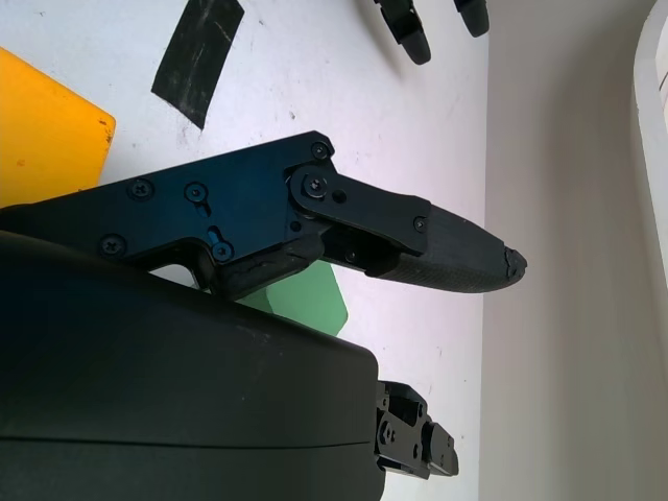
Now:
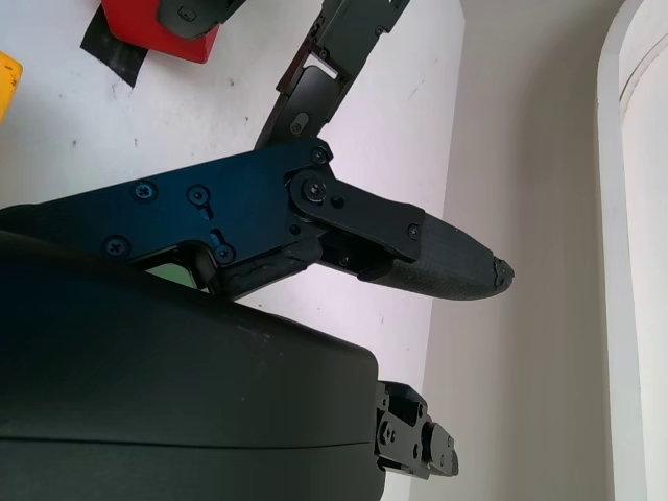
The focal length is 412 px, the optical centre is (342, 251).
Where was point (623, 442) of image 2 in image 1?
out of view
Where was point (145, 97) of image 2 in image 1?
[214, 139]
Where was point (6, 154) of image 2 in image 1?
hidden
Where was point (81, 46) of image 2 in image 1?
[152, 90]
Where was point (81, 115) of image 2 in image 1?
[155, 164]
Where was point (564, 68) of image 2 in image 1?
[591, 75]
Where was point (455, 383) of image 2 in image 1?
[508, 410]
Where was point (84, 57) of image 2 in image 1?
[155, 103]
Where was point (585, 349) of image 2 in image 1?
[647, 367]
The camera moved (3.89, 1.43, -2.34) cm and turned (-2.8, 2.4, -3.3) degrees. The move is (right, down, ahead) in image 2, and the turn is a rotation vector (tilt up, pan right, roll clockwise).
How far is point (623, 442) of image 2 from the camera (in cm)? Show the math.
Match in image 1: out of view, so can't triangulate
Depth by eye ≈ 59.5 cm
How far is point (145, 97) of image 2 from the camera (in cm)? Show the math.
Match in image 1: (214, 139)
Lens distortion: small
With the camera's turn undone = (214, 139) rotated by (2.8, -2.4, 3.3) degrees = (200, 107)
Disparity in x = 200 − 145 = 55 px
Pixels from centre = 200 − 342 = -142 px
Depth = (focal length × move right − pixels from centre × move ahead) ÷ disparity = (412 × 3.89 − (-142) × (-2.34)) ÷ 55 = (1602.68 − 332.28) ÷ 55 = 1270.4 ÷ 55 = 23.1 cm
